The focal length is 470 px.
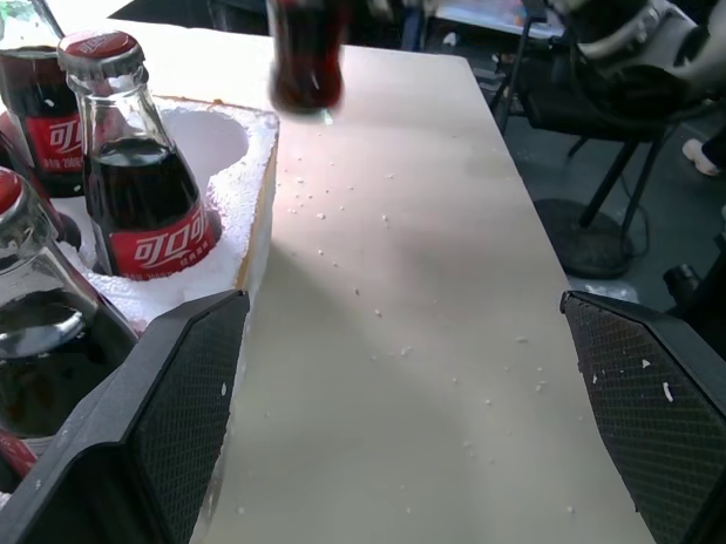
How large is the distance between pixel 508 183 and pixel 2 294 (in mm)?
433

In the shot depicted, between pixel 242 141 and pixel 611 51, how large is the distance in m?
0.279

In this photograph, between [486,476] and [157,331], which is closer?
[157,331]

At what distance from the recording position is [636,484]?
7.6 cm

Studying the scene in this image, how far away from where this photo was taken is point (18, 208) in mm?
104

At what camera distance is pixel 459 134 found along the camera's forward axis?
520mm

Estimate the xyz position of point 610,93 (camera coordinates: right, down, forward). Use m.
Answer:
(0.197, -0.143, 0.364)

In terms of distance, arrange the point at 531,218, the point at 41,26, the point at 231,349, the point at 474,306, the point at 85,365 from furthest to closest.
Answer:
the point at 531,218 → the point at 474,306 → the point at 41,26 → the point at 85,365 → the point at 231,349

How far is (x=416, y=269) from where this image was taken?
0.359 meters

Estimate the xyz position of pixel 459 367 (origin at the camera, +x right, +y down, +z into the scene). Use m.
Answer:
(0.062, 0.062, 0.299)

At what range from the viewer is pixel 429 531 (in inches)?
9.02

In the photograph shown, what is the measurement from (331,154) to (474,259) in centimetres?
17.7

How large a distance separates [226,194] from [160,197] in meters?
0.050

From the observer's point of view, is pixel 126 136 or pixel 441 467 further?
pixel 441 467

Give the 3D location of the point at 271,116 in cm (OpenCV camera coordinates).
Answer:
(-5.6, -9.6, 28.6)

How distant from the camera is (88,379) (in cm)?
13.4

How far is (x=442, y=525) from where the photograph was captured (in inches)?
9.11

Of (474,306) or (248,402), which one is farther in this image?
(474,306)

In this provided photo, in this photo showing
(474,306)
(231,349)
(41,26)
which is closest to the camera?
(231,349)

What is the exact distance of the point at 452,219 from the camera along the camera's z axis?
40.8 cm

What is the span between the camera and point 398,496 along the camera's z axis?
0.781 feet

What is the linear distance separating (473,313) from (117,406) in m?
0.295

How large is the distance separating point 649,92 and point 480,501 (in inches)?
12.74
